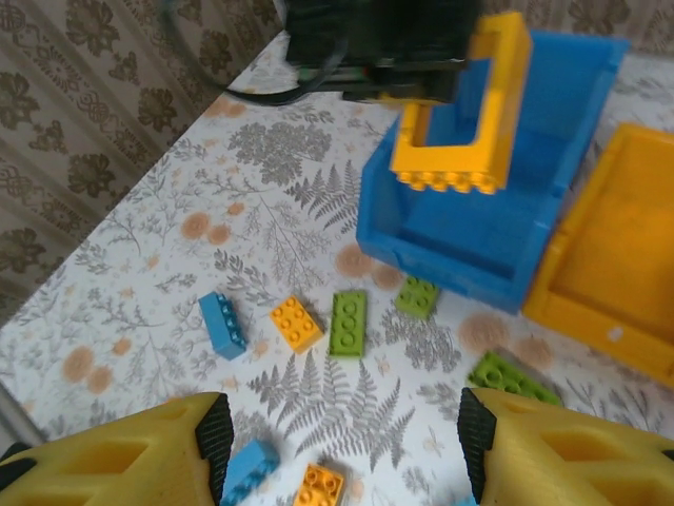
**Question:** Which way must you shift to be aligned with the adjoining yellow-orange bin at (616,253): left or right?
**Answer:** right

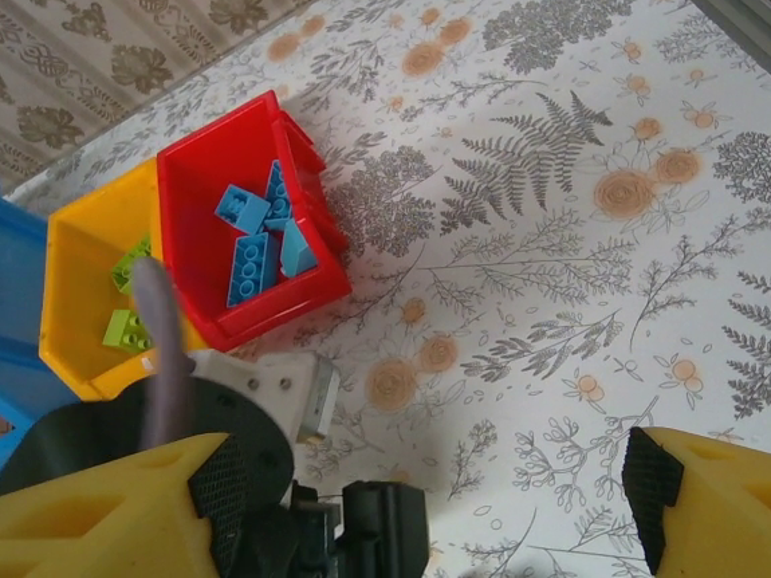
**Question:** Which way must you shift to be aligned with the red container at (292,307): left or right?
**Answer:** left

